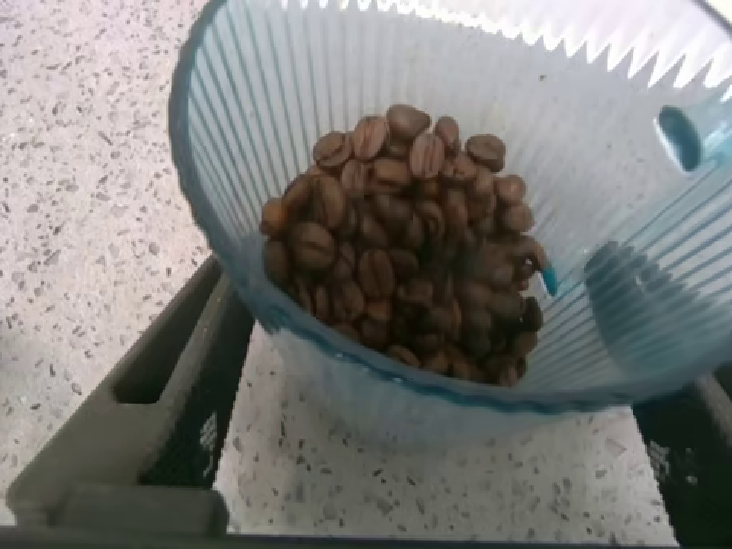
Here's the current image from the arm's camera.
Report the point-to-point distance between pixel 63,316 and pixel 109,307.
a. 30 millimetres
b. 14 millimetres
b
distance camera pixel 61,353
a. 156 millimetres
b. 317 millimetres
a
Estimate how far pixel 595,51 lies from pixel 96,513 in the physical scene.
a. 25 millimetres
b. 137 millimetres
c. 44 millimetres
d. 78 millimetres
b
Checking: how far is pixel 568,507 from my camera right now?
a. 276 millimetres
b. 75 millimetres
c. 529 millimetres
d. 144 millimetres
d
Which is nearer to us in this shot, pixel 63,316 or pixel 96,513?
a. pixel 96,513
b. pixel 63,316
a
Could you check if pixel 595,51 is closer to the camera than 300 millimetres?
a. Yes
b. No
a
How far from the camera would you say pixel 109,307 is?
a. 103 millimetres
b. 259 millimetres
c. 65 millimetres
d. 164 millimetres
d
